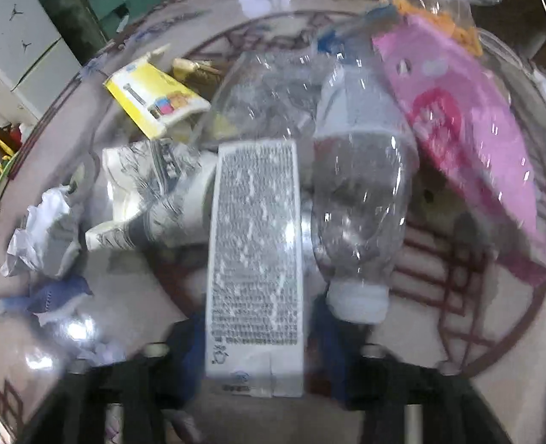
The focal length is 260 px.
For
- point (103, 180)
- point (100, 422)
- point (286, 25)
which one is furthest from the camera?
point (286, 25)

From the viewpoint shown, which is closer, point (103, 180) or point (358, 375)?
point (358, 375)

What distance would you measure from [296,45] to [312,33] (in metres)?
0.038

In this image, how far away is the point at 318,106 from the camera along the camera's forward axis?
0.442 ft

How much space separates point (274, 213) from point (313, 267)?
2.7cm

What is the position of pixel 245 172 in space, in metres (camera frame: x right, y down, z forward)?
(-0.012, -0.021, 0.111)

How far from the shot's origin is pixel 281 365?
81mm

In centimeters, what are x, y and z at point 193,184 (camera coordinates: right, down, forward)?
(-3.7, -1.8, 11.9)

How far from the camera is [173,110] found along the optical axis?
0.449 ft

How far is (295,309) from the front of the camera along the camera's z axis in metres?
0.088

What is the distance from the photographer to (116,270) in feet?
0.510

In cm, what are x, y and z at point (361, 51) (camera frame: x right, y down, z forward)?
(5.1, -9.8, 12.2)

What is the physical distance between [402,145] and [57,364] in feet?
0.901

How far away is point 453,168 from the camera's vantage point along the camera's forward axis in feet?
0.383

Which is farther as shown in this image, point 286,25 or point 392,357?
point 286,25

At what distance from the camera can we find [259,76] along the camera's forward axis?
0.151 metres

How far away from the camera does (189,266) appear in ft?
0.502

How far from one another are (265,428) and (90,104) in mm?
362

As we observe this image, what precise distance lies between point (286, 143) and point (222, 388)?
105 mm

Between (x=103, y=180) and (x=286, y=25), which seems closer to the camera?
(x=103, y=180)

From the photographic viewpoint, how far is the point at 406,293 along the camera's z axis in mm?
136

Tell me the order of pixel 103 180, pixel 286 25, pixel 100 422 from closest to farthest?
pixel 100 422 → pixel 103 180 → pixel 286 25

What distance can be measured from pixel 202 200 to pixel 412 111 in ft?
0.387
